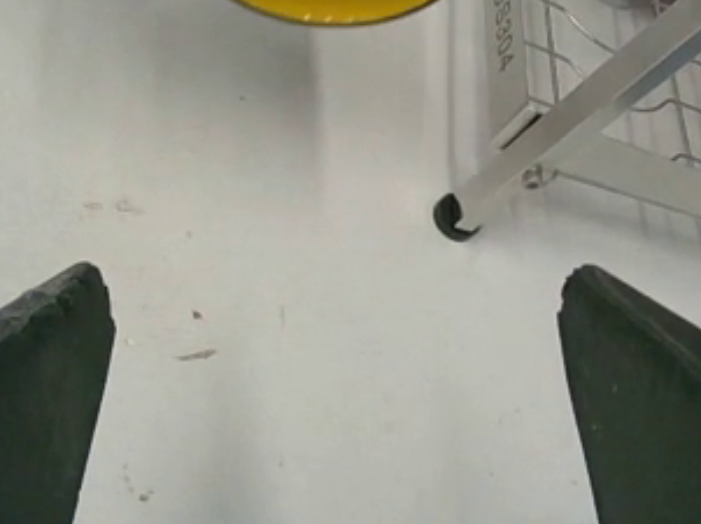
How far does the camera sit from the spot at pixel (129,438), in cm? 33.1
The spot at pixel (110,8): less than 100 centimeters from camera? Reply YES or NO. YES.
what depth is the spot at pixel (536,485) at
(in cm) 39.3
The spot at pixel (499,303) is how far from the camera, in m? 0.427
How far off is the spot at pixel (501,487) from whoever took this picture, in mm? 386
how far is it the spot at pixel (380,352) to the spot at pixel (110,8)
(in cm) 19.8
